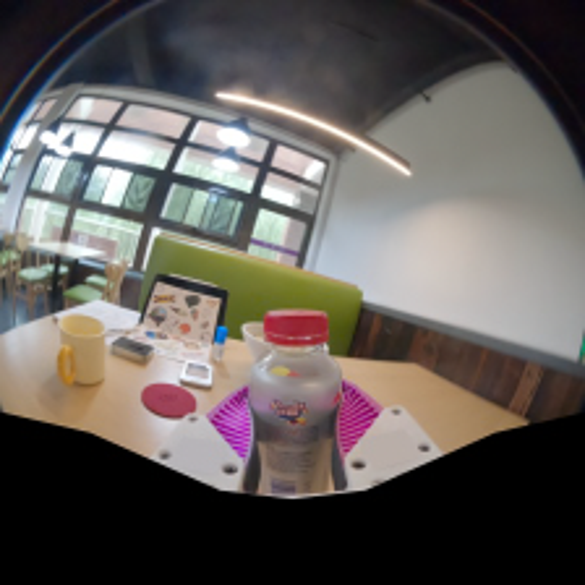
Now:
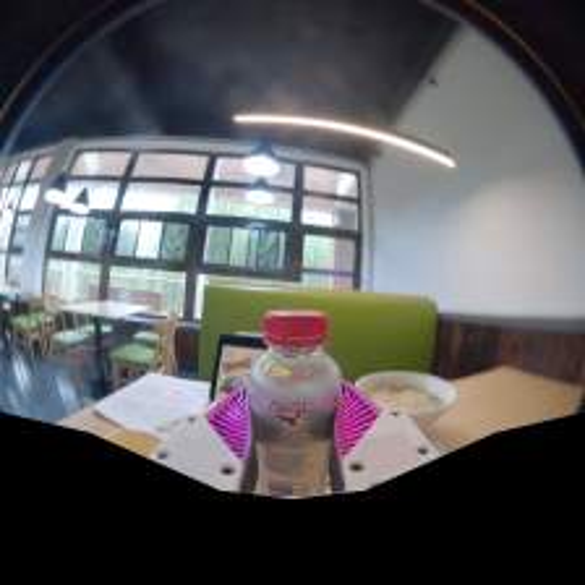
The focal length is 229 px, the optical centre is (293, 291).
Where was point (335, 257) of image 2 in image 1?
[286, 235]
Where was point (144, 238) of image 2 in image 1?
[112, 186]
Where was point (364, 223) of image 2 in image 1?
[320, 209]
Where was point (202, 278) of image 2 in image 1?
[156, 231]
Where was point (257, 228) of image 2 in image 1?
[217, 193]
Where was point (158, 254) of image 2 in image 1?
[121, 203]
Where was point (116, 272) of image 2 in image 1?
[80, 216]
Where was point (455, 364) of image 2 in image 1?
[371, 350]
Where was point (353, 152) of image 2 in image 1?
[328, 143]
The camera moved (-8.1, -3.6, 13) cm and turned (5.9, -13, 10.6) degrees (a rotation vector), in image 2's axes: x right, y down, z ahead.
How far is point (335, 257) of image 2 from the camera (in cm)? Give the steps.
Match in image 1: (286, 235)
Lens distortion: small
Corrected for the turn = (286, 235) rotated by (-5.9, 13, -10.6) degrees = (330, 256)
Disparity in x = 330 − 335 = -5 px, too small to triangulate
Depth ≈ 303.3 cm
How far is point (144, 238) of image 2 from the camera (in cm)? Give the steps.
Match in image 1: (112, 186)
Lens distortion: too large to triangulate
Depth ≈ 248.1 cm
